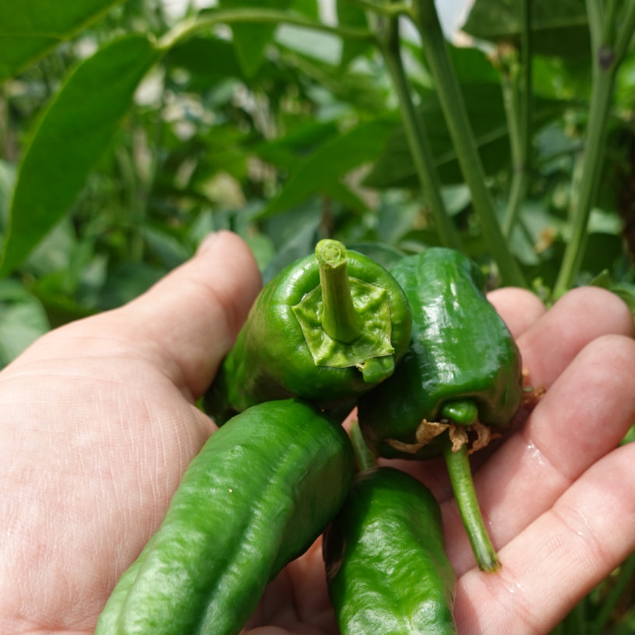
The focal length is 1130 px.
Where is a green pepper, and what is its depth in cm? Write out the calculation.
Position in the image: (446, 379)
Edge pixels: (444, 250), (484, 568)
Span in pixels = √((484 − 444)² + (568 − 250)²) = 321 px
Real span ≈ 7.5 cm
Depth = focal length × real span ÷ span in pixels = 1130 × 7.5 ÷ 321 = 26.4 cm
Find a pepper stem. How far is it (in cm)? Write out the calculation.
Position in the image: (470, 507)
Edge pixels: (451, 448), (490, 569)
Span in pixels = √((490 − 451)² + (569 − 448)²) = 127 px
Real span ≈ 2.9 cm
Depth = focal length × real span ÷ span in pixels = 1130 × 2.9 ÷ 127 = 25.8 cm
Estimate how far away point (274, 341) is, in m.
0.254
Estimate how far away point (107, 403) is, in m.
0.274
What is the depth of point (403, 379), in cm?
26.5
